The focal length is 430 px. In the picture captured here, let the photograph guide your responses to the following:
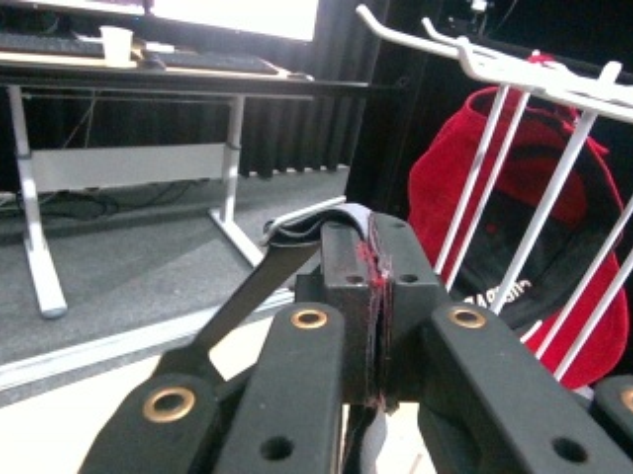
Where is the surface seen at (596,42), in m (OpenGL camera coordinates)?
(0.751, 0.523, -1.132)

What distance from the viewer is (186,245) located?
5.964ft

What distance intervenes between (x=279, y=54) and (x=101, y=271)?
49.71 inches

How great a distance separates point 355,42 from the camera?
233.7 cm

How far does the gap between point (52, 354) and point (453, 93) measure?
4.765ft

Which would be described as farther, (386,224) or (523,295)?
(523,295)

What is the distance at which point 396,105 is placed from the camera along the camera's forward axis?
4.910 ft

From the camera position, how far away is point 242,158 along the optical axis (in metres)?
2.425

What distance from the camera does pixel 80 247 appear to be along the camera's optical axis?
1.684m

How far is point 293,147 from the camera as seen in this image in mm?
2582

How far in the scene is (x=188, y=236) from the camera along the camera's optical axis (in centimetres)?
189.2

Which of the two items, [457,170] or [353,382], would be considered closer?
[353,382]

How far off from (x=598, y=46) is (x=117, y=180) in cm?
162.9

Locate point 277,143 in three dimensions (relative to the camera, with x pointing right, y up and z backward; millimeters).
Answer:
(-223, 547, -2508)

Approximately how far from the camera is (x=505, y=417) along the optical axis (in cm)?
5.3

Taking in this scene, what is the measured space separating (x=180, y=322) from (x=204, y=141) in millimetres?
1104

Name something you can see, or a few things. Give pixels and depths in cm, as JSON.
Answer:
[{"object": "desk", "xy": [103, 81], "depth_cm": 92.6}]

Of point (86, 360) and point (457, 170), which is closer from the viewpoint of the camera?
point (457, 170)
